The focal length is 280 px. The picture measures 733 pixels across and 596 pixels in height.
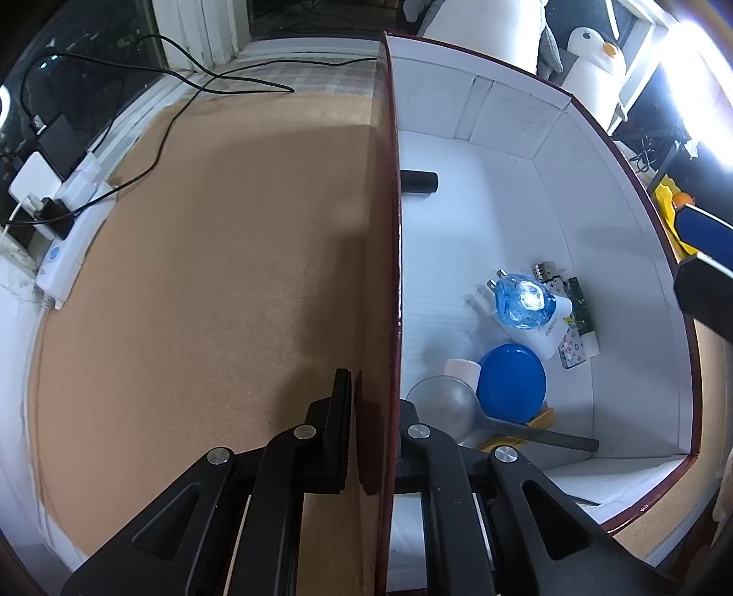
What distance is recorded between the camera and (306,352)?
15.6cm

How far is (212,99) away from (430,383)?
0.403 metres

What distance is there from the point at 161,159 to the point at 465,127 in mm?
315

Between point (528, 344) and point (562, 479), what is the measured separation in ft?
0.356

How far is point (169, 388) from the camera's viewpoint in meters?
0.140

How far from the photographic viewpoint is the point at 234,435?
0.135 m

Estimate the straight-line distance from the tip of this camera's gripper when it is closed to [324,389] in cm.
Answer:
3.0

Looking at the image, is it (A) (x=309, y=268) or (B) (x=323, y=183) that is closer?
(A) (x=309, y=268)

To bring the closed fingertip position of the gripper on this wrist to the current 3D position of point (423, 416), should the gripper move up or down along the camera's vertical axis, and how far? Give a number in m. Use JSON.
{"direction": "down", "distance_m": 0.021}

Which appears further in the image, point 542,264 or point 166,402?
point 542,264

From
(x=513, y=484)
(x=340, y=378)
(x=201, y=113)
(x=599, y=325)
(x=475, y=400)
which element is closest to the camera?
(x=513, y=484)

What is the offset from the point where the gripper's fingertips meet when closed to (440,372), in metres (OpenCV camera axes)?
(0.047, 0.005, 0.027)

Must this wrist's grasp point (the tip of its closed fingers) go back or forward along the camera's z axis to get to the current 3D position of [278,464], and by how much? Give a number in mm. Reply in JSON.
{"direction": "back", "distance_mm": 67}

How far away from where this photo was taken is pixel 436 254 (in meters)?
0.187

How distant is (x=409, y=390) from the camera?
15.3cm

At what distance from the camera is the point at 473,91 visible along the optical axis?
0.609 feet

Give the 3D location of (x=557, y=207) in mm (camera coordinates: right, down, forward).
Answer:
(193, -95, 216)

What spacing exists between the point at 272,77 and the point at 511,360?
42.9 centimetres

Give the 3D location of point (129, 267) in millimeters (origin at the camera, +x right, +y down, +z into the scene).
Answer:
(-184, -30, 166)

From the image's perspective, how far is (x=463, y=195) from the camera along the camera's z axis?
211 mm

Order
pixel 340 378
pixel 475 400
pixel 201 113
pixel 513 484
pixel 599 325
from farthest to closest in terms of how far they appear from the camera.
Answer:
1. pixel 201 113
2. pixel 599 325
3. pixel 475 400
4. pixel 340 378
5. pixel 513 484

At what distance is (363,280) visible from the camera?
0.175 metres

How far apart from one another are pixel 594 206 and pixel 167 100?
1.760 feet

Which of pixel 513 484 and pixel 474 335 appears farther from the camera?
pixel 474 335

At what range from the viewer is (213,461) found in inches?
2.41

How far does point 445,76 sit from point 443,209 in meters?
0.127

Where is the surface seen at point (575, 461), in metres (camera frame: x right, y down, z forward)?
(0.158, 0.116, 0.138)
